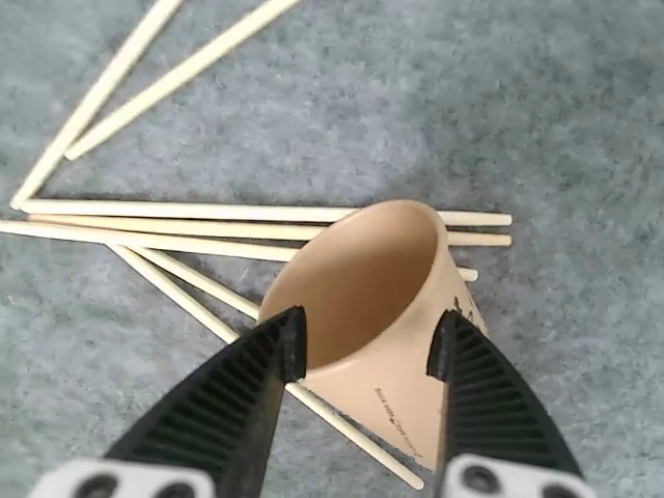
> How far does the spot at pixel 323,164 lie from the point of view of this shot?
About 18.6 cm from the camera.
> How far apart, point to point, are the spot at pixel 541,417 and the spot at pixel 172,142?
They're about 15.5 cm apart.
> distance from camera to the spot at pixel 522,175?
18.7 cm, roughly.
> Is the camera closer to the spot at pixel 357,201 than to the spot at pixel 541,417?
Nope
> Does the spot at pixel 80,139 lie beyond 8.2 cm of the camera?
Yep
